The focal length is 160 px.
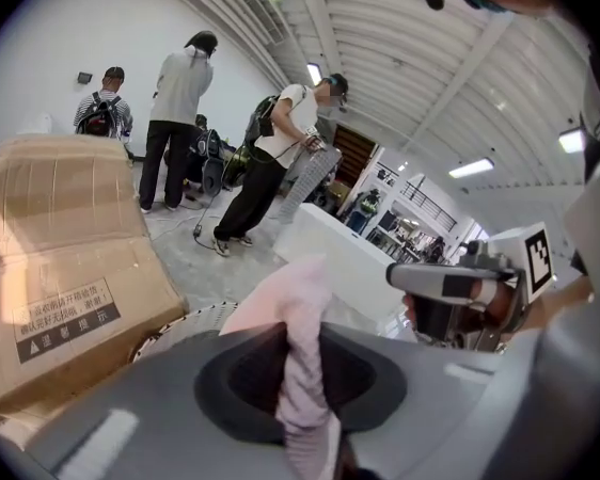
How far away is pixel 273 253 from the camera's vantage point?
1631 millimetres

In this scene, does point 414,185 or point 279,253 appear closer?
point 279,253

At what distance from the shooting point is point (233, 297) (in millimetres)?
926

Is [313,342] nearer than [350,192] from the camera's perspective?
Yes

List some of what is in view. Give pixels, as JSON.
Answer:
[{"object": "cloth", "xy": [306, 336]}]

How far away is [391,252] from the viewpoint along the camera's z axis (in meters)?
3.989

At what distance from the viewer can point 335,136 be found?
13.712 ft

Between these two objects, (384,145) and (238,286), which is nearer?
(238,286)

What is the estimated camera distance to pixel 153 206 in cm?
111.4

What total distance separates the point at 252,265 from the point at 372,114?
3.783 meters

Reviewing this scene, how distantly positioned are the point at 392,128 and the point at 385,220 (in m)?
2.260

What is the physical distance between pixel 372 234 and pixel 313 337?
443.4 centimetres

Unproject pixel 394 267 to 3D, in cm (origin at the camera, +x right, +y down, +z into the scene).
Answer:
(9.1, 2.6, 14.2)

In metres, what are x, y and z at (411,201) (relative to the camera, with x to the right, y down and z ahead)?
(3.232, -1.144, 4.117)

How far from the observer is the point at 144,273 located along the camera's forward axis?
293 mm

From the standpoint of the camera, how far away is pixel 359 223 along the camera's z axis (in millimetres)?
3327

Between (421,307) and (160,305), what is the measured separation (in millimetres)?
456

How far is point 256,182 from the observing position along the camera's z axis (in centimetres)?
105.4
